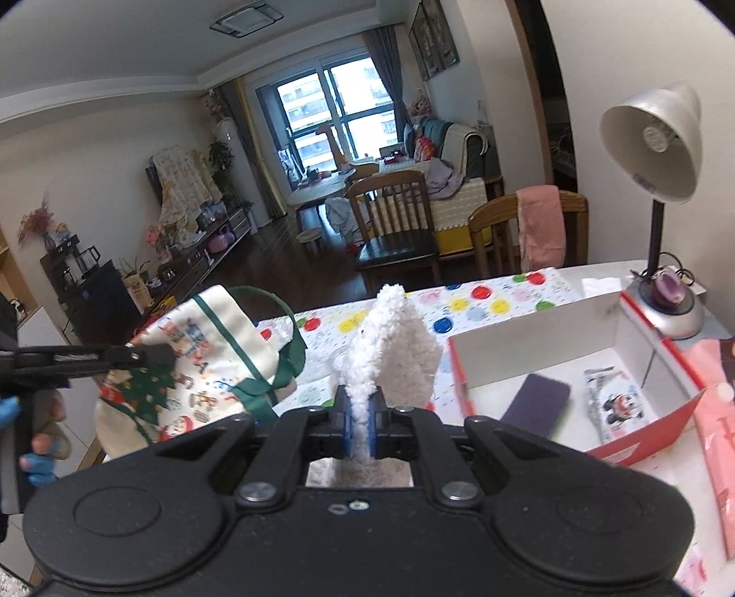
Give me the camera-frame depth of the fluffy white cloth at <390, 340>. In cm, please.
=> Roughly 15.1 centimeters.
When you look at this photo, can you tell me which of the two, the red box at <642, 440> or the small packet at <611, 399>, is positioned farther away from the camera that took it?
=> The small packet is the farther one.
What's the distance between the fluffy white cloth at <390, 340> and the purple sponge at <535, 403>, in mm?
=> Straight line: 318 millimeters.
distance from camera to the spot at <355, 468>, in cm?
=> 12.1 centimeters or so.
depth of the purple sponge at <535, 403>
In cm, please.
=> Roughly 37.5 centimeters.
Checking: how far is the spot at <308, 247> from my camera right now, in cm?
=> The depth is 332.2 centimeters.
